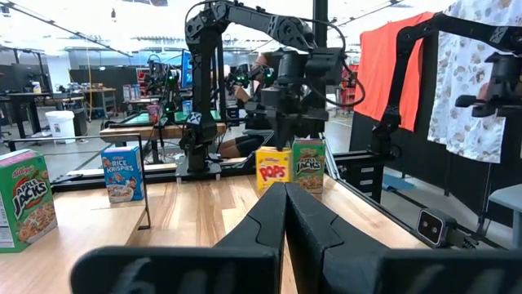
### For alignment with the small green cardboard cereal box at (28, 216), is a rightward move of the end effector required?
nope

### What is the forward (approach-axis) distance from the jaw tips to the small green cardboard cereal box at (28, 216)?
It's 21.4 cm.

